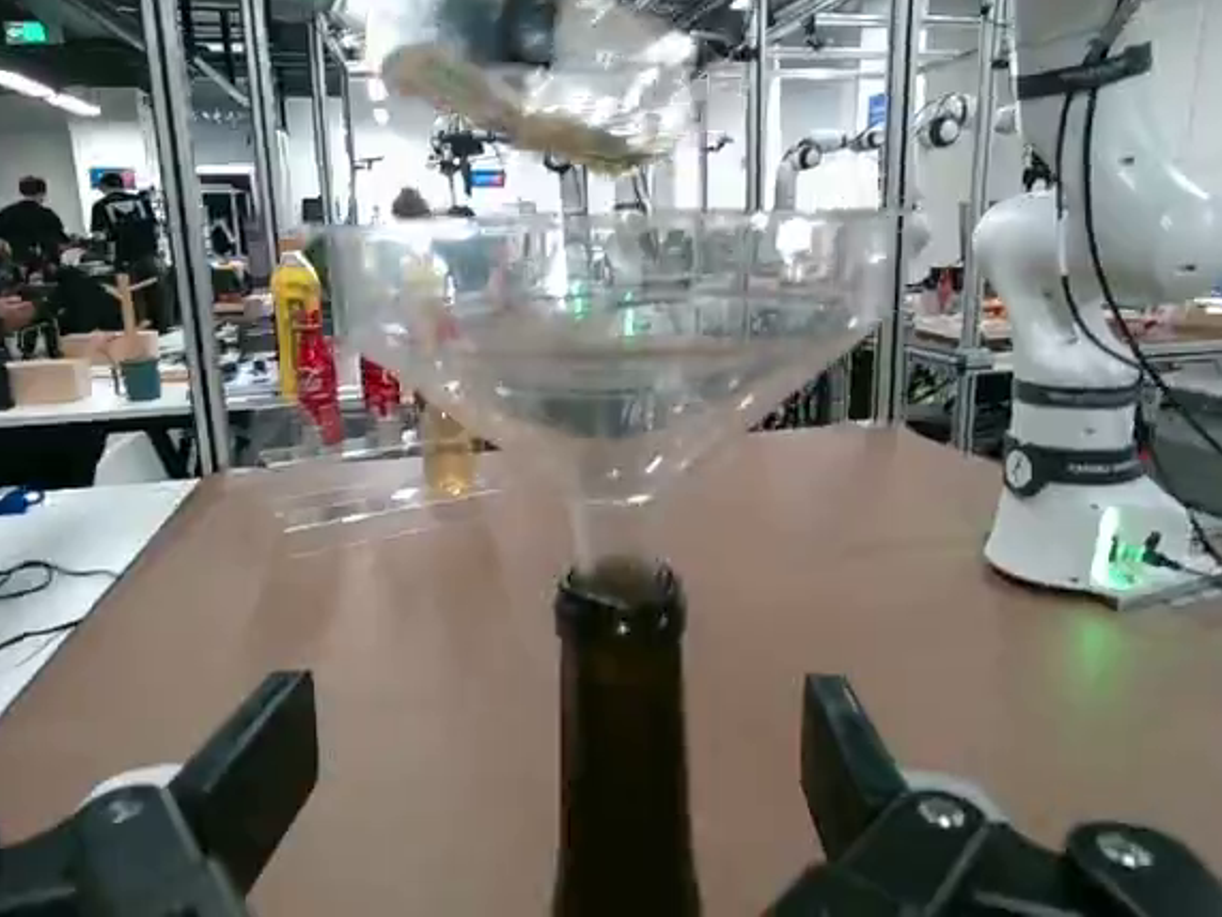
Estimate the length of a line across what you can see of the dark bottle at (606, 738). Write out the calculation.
True size ≈ 2.7 cm
Edge pixels: (562, 738), (684, 738)
Size in the image = 684 − 562 = 122 px
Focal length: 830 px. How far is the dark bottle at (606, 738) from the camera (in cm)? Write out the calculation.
Distance from the camera = focal length × true size / size in the image = 830 × 2.7 / 122 = 18.4 cm
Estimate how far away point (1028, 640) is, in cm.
73.4
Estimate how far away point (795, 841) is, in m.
0.505
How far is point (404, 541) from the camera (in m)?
1.020
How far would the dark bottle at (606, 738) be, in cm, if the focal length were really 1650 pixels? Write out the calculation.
Distance from the camera = focal length × true size / size in the image = 1650 × 2.7 / 122 = 36.5 cm
